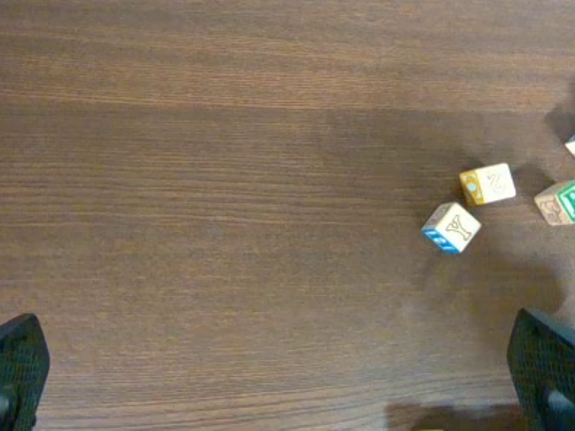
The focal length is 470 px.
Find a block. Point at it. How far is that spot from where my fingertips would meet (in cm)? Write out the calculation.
Where the fingertips would meet: at (276, 337), depth: about 9.5 cm
Block: at (452, 227), depth: about 39.5 cm
Forward = object depth - fingertip depth = 39.5 - 9.5 = 30.0 cm
Right of the fingertips: about 14.5 cm
Down from the fingertips: about 1.3 cm
Total distance = sqrt(forward^2 + right^2 + down^2) = sqrt(30.0^2 + 14.5^2 + 1.3^2) = 33.3 cm
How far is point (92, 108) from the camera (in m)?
0.411
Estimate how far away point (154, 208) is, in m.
0.402
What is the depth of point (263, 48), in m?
0.438
